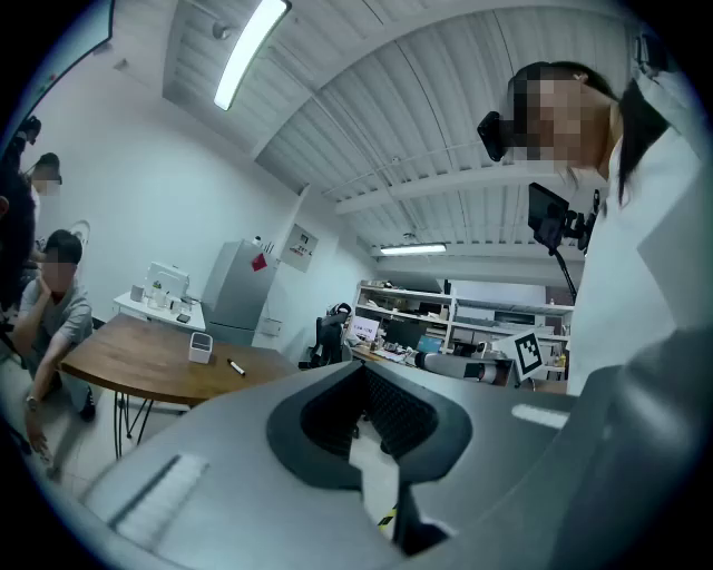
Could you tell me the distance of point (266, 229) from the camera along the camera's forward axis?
7.055 feet

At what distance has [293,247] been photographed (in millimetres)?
2310

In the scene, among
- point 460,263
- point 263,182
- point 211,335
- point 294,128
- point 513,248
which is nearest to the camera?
point 211,335

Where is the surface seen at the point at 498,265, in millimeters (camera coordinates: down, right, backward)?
(-284, 2694, -2704)

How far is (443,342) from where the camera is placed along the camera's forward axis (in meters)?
2.424

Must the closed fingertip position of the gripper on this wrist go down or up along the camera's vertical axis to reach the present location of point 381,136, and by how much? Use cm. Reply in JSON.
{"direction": "up", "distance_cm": 160.5}

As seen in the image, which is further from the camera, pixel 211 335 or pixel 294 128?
pixel 294 128

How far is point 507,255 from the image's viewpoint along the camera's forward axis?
2428mm

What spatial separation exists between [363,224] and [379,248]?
955mm

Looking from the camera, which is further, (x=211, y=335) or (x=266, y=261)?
(x=266, y=261)

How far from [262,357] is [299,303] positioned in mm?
1608

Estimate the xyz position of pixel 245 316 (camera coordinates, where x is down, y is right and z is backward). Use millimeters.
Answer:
(380, -1176, -1528)

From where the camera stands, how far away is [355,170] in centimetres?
205.9

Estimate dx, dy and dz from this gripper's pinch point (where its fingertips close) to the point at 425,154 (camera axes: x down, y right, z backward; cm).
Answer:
(-142.4, 70.5, -139.4)

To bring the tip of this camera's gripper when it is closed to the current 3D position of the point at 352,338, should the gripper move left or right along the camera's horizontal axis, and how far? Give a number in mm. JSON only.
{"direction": "left", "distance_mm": 102}

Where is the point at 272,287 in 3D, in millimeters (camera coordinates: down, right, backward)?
(102, -1160, -2098)

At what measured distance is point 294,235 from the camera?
2308mm

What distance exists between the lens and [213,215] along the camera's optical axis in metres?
1.575

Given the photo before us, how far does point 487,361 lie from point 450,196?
2.434 m

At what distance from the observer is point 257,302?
5.399 feet

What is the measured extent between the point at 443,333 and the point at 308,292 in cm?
228.8

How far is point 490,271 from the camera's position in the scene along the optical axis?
2767 millimetres

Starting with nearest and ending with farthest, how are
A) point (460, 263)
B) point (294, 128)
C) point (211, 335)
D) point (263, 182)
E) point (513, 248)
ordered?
point (211, 335) → point (294, 128) → point (263, 182) → point (513, 248) → point (460, 263)

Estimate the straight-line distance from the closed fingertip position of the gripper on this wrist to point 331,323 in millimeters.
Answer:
1640

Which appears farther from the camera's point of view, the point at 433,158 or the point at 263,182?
the point at 263,182

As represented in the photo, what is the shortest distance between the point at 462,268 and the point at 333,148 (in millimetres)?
3116

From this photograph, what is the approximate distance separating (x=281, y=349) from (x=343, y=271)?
189.1cm
